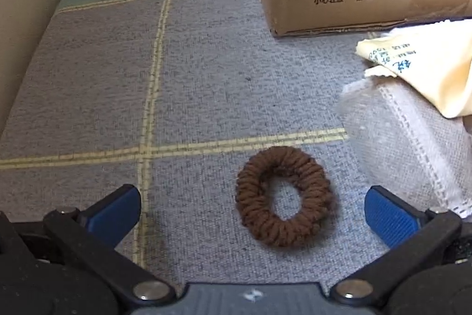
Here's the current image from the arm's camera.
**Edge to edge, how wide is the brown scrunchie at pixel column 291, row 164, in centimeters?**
4.2 cm

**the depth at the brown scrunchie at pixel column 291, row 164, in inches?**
6.1 in

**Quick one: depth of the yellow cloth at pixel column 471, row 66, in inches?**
5.4 in

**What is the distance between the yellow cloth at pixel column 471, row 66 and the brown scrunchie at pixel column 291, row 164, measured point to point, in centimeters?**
9.8 cm

